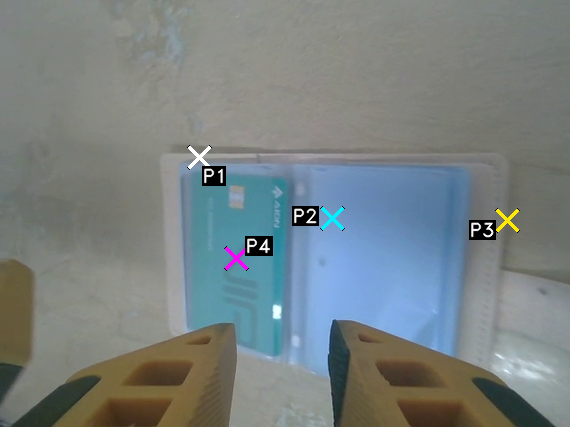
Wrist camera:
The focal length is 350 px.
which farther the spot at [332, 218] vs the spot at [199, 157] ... The spot at [199, 157]
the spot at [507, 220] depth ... 12.5 centimetres
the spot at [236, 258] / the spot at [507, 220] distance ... 11.9 centimetres
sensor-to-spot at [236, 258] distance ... 17.8 centimetres
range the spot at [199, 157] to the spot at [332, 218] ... 8.1 centimetres
